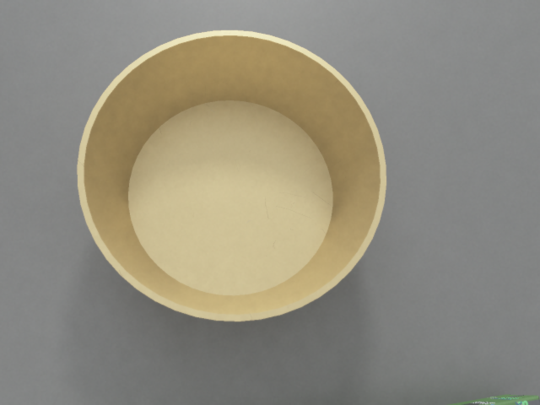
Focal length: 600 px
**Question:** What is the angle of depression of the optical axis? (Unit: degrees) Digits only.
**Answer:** 72

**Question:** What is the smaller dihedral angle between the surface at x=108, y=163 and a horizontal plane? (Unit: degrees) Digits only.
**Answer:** 71

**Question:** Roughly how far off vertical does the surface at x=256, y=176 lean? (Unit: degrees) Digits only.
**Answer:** 90

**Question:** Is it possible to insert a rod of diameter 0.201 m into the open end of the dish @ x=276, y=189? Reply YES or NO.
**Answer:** NO

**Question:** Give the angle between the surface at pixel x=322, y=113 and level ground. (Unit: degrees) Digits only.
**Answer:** 71

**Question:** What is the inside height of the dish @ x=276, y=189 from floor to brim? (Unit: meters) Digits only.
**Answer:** 0.036

